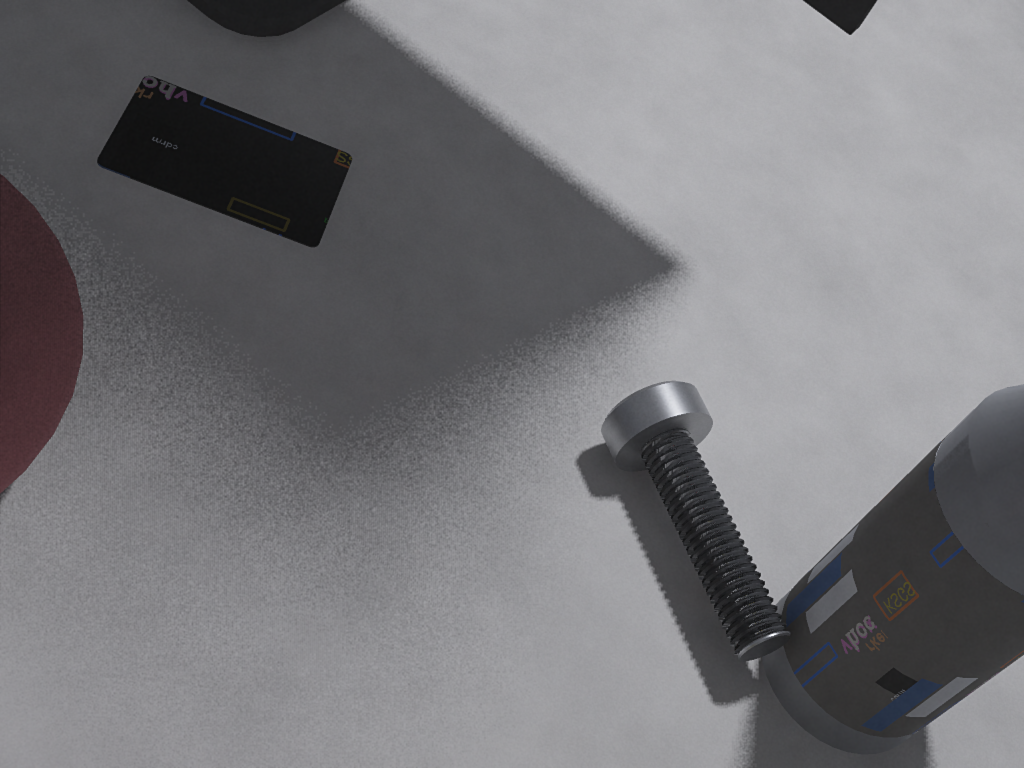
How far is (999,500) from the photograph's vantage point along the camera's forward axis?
399 millimetres

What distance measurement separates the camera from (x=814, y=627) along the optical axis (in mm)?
474

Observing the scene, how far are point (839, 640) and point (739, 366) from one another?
149mm

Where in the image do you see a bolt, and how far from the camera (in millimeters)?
(695, 507), 498 millimeters

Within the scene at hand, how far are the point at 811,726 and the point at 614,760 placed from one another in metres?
0.074

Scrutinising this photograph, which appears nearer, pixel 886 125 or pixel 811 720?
pixel 811 720

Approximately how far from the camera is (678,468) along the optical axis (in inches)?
19.92

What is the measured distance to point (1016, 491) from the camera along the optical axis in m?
0.396

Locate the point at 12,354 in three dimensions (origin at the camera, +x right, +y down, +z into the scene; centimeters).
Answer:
(-15.7, -0.9, 46.0)

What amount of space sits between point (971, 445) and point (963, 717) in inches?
5.97

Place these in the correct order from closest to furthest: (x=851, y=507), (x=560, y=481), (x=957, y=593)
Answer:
(x=957, y=593) < (x=560, y=481) < (x=851, y=507)

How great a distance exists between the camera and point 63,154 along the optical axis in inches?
20.88

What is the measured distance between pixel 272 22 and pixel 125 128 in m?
0.085

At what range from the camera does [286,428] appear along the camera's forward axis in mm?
493

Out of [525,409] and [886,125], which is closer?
[525,409]

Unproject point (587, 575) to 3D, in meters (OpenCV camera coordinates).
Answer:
(0.026, 0.066, 0.500)

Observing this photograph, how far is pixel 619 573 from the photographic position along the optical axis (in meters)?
0.505

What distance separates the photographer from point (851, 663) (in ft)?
1.517
